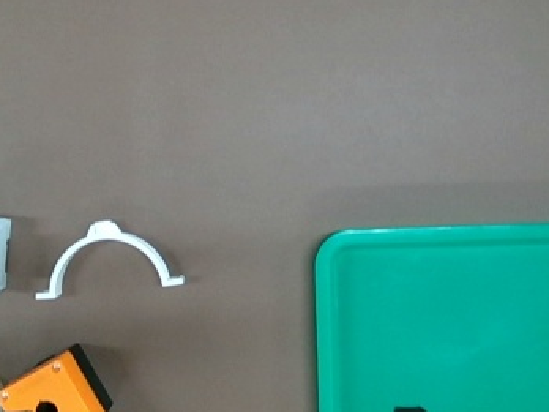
depth of the green tray at pixel (485, 240)
I need it in centimetres. 63.0
what is distance of the spot at (70, 139) to the camera
I need it in centimetres. 62.7
What distance is the spot at (81, 303) from the camera at in centimetres? 63.6
How far off is the spot at (70, 204) from whoever took this picture in centimetres? 63.0
Range to the spot at (368, 82) in centimetres? 63.0
I want to know how far the spot at (341, 133) is from the camera. I need it in centimetres. 63.2
Give me the depth of the spot at (515, 101). I need it in centimetres. 63.3
